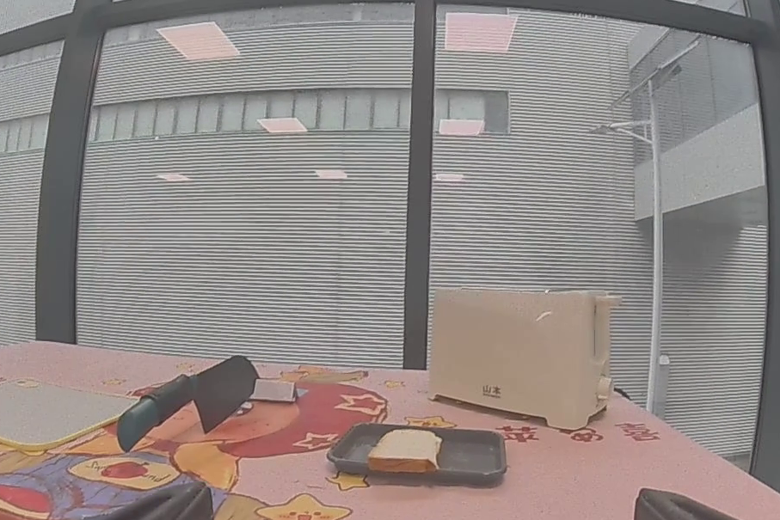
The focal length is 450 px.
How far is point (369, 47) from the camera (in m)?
1.597
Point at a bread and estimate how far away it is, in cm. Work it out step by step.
Pixel: (403, 451)
Endpoints: (371, 451), (439, 451)
Span in the image = 439 - 371 = 68 px
True span ≈ 5.8 cm
Depth = focal length · true span / span in the image = 450 · 5.8 / 68 = 38.4 cm
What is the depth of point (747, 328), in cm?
158.4
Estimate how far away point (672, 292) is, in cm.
158.0
